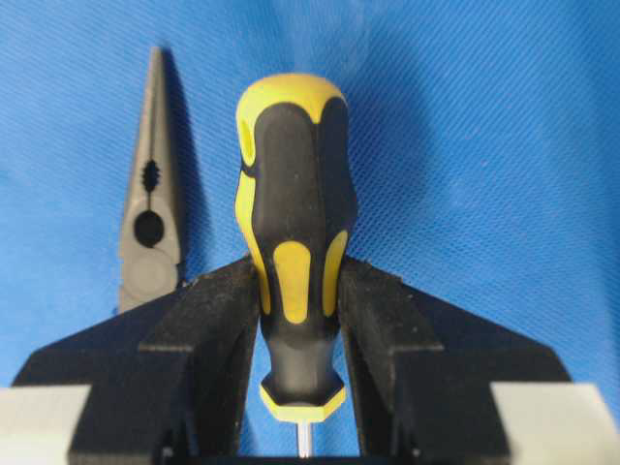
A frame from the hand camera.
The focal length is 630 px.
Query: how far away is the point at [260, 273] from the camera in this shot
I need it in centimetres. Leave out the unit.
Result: 13.7
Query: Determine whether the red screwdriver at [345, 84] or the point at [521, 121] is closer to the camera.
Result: No red screwdriver in this image
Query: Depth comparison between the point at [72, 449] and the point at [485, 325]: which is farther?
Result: point at [485, 325]
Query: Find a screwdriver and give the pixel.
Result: [293, 233]
